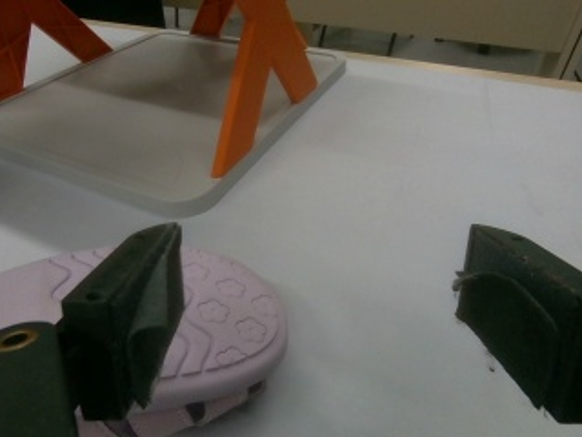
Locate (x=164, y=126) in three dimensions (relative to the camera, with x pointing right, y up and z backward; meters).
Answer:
(-0.096, 0.070, -0.298)

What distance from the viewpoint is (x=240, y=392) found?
12.6cm

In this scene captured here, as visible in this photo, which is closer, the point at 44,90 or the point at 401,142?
the point at 401,142

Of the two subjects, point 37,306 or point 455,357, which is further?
point 455,357

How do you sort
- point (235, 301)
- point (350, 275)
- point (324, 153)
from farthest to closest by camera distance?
point (324, 153) > point (350, 275) > point (235, 301)

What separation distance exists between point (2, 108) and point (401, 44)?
2.31m

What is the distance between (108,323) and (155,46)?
1.434 ft

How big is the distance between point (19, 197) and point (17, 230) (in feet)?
0.11

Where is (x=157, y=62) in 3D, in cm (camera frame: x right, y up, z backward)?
(-13.4, 15.6, -39.3)

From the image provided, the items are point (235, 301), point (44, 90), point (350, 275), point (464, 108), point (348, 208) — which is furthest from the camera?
point (44, 90)

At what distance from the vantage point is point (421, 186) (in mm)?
247

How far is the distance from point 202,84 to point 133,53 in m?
0.12

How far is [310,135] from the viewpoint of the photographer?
294 millimetres

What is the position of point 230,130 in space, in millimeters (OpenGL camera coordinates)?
(-36, 52, -231)

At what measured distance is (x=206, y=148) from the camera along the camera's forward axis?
0.893ft

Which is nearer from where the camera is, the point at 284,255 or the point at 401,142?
the point at 284,255

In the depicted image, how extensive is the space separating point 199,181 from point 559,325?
205 mm

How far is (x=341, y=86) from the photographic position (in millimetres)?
356

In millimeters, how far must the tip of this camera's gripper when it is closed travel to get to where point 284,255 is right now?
96

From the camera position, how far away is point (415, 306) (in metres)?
0.18

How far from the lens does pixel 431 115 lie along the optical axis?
1.028 feet

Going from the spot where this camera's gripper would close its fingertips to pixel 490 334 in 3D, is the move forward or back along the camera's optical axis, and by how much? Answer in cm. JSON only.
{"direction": "back", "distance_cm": 2.5}

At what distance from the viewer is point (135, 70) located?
38.1cm

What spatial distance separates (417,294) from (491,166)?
12.5cm

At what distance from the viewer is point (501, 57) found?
205.7 cm

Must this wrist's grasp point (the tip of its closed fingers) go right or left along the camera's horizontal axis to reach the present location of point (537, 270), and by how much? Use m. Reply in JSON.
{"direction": "right", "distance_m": 0.039}

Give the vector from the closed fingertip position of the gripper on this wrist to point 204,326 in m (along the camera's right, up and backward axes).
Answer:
(-0.036, -0.029, -0.017)
